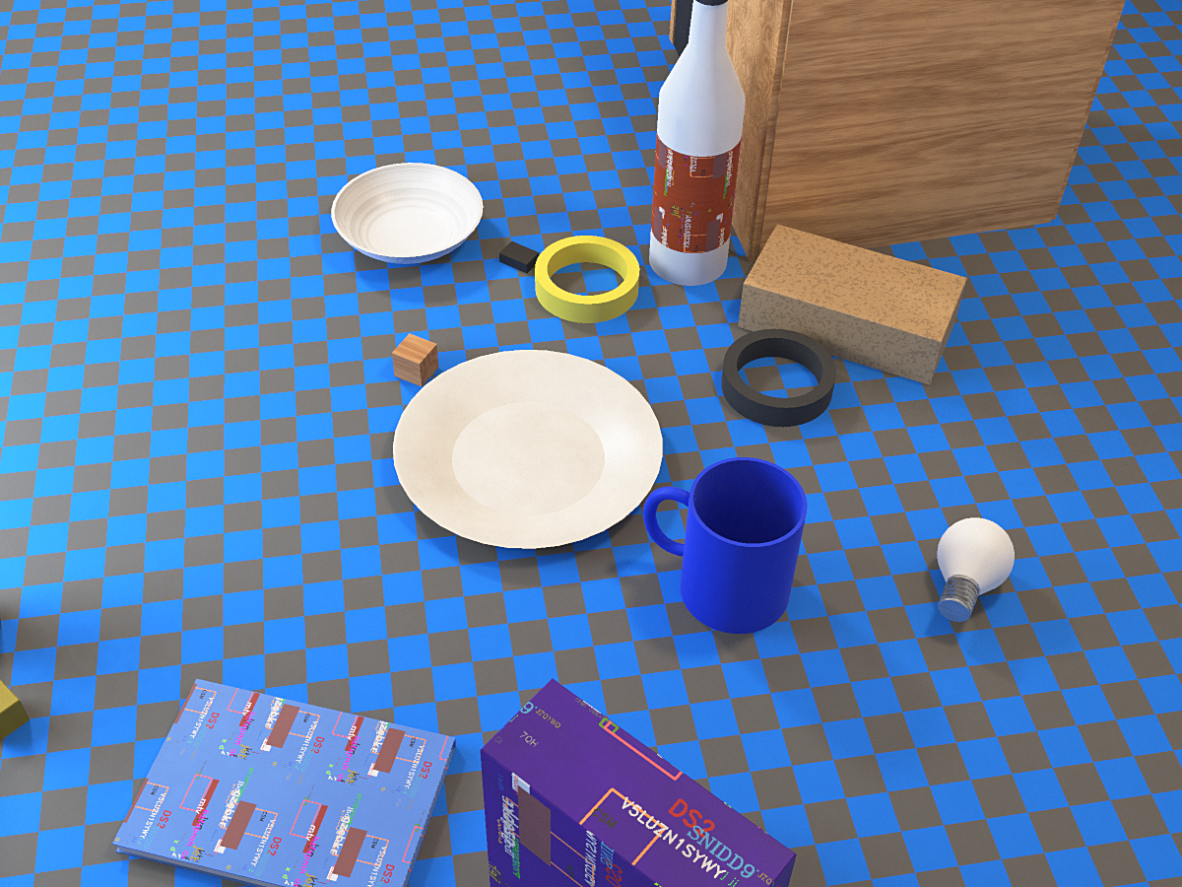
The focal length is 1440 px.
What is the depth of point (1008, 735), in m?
1.05
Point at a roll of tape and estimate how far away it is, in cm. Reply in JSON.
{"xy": [776, 406], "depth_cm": 124.1}
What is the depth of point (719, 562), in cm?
105.2
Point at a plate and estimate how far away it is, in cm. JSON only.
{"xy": [527, 448], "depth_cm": 122.9}
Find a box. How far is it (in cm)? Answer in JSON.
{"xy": [853, 302], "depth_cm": 128.8}
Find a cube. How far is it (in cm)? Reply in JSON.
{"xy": [415, 360], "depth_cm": 126.5}
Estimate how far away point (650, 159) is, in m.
1.52
